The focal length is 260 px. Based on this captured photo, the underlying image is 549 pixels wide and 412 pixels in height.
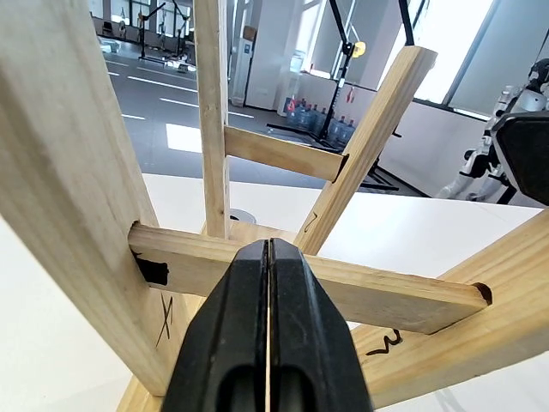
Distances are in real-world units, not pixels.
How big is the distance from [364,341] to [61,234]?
0.145 m

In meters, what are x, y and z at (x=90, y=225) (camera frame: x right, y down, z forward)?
(-0.049, 0.000, 0.070)

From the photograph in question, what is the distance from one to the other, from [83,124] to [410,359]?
0.153 metres

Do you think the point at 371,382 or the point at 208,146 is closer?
the point at 371,382

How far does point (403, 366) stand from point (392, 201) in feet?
1.683

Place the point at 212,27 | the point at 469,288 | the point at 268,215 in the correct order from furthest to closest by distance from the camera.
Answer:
1. the point at 268,215
2. the point at 212,27
3. the point at 469,288

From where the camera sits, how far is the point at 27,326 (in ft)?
0.606

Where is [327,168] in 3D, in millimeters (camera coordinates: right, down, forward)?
(52, -55, 254)

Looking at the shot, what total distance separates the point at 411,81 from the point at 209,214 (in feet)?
0.671

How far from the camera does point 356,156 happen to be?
236 millimetres

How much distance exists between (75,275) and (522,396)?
35.7 centimetres

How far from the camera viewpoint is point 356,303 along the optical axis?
101 mm

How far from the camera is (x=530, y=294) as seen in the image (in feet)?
0.299

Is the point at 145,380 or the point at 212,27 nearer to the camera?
the point at 145,380

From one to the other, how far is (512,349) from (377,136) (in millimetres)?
180

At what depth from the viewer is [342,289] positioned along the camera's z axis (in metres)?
0.097

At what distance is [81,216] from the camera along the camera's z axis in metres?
0.068

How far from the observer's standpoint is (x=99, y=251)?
7.3 centimetres

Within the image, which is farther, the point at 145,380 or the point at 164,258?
the point at 145,380

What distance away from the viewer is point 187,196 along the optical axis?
38.8 cm

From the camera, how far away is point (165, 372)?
0.402 ft

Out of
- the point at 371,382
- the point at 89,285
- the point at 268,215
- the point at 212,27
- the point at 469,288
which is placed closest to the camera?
the point at 89,285

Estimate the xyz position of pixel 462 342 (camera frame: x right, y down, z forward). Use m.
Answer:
(0.076, 0.047, 0.105)
